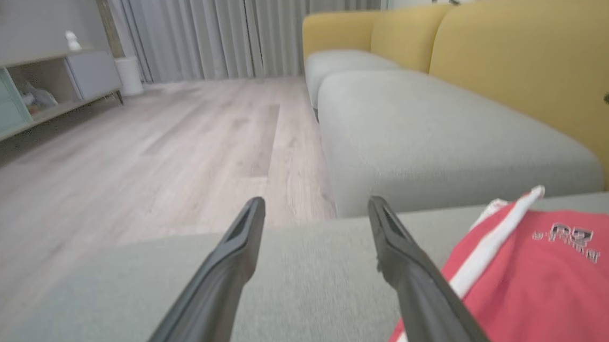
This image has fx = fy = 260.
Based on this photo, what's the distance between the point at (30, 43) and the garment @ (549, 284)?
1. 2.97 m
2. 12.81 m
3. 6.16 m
1. 2.97 m
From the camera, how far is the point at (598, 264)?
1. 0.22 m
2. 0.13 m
1. 0.22 m
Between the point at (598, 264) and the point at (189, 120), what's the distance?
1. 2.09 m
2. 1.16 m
1. 2.09 m
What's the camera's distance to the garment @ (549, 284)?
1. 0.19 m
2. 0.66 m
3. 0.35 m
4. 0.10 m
1. 0.19 m
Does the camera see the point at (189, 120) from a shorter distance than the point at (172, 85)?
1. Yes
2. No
1. Yes
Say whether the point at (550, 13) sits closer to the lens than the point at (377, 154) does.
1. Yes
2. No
2. No
